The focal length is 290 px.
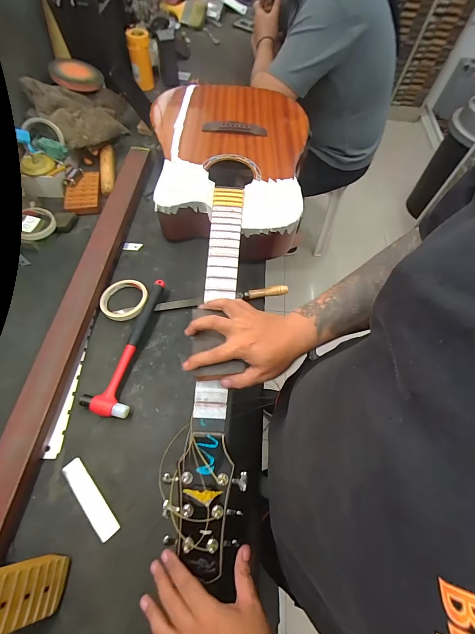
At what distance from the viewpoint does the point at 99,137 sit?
0.713 meters

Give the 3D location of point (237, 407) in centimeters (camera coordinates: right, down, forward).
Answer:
(0.0, 15.1, 48.8)

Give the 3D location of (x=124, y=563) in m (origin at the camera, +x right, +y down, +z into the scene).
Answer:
(-0.152, 0.330, 0.391)

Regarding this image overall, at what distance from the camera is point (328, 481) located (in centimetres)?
20.2

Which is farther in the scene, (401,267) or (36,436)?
(36,436)

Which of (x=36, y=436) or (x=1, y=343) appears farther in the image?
(x=1, y=343)

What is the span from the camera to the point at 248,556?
0.360m

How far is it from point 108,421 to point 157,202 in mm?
402

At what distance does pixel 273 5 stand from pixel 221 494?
138.9 cm

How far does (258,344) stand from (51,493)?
0.373 m

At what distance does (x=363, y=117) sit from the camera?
103.8cm

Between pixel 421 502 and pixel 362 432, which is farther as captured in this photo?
pixel 362 432

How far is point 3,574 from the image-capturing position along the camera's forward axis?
314 millimetres

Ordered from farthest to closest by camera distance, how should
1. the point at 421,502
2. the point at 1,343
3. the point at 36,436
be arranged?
the point at 1,343 → the point at 36,436 → the point at 421,502

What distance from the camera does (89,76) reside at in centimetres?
74.0

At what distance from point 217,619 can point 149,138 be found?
1017mm

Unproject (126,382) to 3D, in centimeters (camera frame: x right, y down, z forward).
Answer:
(-19.5, 11.4, 51.2)

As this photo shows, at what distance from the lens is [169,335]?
0.553 metres

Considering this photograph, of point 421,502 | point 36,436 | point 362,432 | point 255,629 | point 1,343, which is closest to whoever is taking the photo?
point 421,502

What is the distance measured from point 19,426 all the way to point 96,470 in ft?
0.483

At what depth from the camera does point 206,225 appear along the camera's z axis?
61.2 centimetres

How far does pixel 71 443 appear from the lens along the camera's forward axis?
455mm

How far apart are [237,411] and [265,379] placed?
0.126 m
